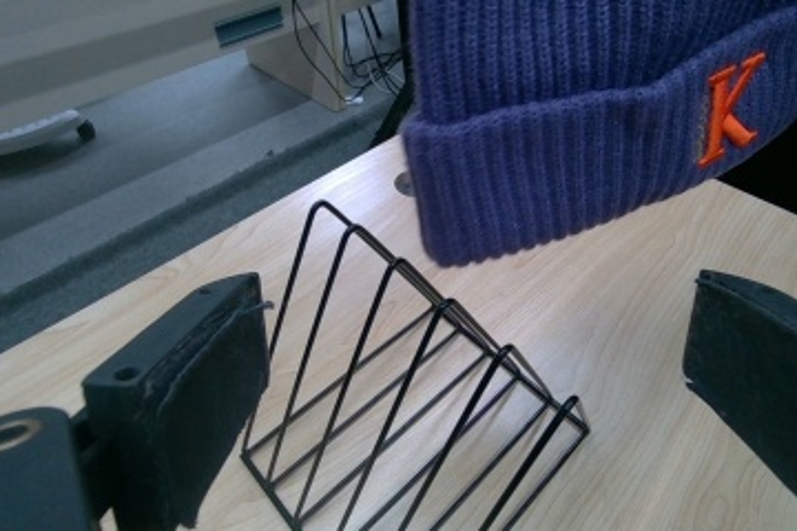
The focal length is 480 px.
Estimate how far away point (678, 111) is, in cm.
16.2
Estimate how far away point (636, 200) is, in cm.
17.8
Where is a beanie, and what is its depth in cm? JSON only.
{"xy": [596, 102], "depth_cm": 15.7}
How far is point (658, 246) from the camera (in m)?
0.48
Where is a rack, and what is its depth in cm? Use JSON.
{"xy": [417, 436], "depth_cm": 34.5}
